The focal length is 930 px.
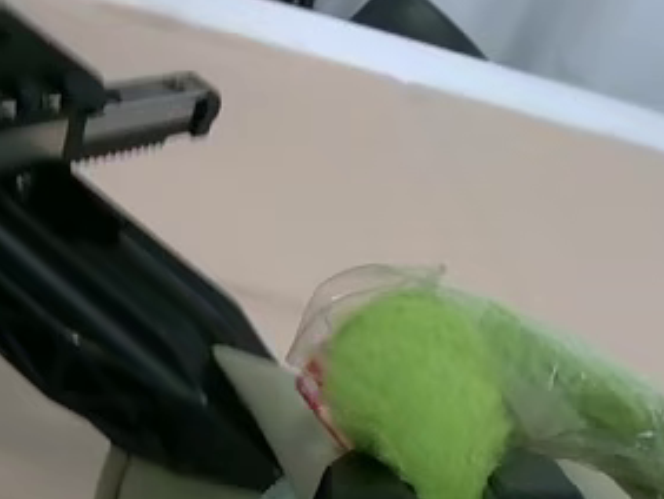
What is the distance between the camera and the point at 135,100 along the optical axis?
19.0cm

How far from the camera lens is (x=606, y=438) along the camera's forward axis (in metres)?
0.096

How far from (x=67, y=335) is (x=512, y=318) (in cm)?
7.7

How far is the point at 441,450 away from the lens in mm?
80

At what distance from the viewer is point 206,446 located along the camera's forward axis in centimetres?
14.0

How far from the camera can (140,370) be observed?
0.140 metres

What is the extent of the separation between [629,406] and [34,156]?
115 mm

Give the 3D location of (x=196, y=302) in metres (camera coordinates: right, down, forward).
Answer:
(-0.022, 0.009, 0.153)

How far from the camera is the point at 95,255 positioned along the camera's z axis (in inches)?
6.22

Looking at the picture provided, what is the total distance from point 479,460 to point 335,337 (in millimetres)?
21

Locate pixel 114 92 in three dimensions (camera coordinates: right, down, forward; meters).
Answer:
(-0.043, -0.030, 0.187)

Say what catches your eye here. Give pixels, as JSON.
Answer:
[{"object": "fuzzy lime-green ring keychain", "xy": [420, 387]}]

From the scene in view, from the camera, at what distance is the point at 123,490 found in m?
0.163

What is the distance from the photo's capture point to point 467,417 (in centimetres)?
8.3

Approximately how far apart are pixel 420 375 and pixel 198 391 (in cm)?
6.1
